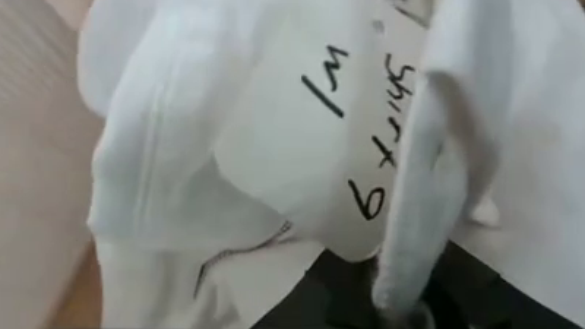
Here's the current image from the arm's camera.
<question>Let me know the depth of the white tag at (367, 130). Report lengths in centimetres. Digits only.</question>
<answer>9.6</answer>
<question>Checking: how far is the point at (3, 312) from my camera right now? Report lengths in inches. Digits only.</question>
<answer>8.8</answer>
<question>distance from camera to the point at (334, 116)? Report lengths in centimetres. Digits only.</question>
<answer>9.8</answer>
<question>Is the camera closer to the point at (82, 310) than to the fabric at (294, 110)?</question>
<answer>No.</answer>
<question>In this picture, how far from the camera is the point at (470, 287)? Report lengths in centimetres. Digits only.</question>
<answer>6.8</answer>
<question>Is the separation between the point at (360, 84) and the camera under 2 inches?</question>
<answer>No.</answer>
